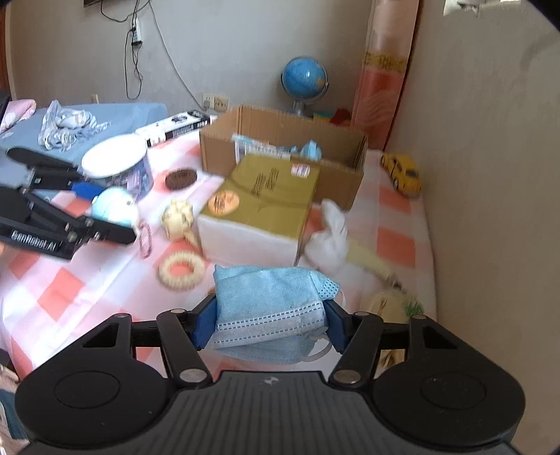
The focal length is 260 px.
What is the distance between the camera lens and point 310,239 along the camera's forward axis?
0.262 m

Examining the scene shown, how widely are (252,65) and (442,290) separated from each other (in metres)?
1.344

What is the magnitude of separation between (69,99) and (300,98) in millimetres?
2074

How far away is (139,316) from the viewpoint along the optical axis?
21.3 cm

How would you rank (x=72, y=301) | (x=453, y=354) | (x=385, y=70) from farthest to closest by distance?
(x=385, y=70) → (x=72, y=301) → (x=453, y=354)

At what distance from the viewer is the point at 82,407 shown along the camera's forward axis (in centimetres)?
3.5

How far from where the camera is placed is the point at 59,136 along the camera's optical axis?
2.012 feet

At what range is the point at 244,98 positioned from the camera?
1.283 m

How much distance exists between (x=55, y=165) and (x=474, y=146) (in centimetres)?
46.6

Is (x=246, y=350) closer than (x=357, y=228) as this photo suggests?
Yes

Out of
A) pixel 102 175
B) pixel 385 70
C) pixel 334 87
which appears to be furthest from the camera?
pixel 334 87

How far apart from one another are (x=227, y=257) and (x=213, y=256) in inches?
0.62

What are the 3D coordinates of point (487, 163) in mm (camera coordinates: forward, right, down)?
(205, 236, -84)

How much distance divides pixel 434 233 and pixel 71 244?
0.407 meters

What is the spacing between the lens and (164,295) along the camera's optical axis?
0.233m

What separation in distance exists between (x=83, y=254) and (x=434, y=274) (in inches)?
17.11

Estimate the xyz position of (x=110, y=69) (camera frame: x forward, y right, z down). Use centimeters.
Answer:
(127.4, -114.8, -120.0)

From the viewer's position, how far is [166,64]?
121.4 cm

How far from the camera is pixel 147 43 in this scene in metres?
1.121

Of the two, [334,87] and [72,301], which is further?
[334,87]

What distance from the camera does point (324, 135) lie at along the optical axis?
1.324 ft

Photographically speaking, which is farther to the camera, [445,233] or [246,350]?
[445,233]

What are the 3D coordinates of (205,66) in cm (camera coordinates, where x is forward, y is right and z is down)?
(119.4, -38.1, -97.5)
